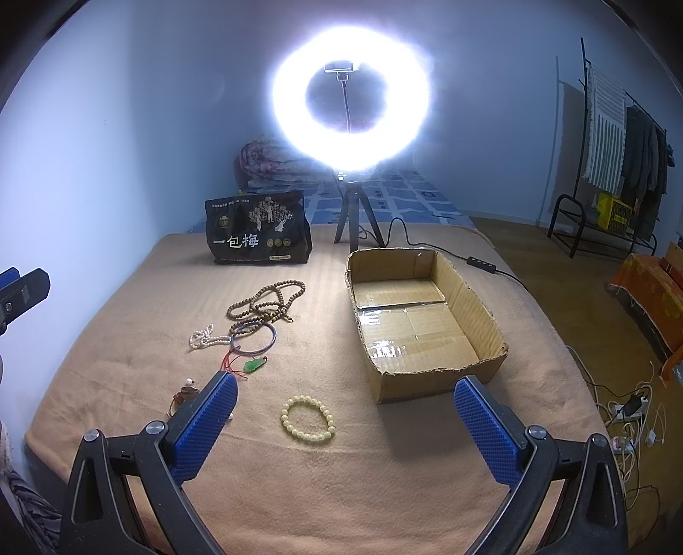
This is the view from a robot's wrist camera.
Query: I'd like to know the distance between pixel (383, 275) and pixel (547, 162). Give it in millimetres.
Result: Just about 2084 millimetres.
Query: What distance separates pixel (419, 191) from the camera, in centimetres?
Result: I'd say 113.4 centimetres.
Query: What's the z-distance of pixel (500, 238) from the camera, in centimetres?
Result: The camera is 150.4 centimetres from pixel (500, 238).
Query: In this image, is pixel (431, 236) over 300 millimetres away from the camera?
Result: Yes
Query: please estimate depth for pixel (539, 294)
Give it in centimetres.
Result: Approximately 100.7 centimetres.
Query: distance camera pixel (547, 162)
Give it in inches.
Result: Maybe 55.8 inches.
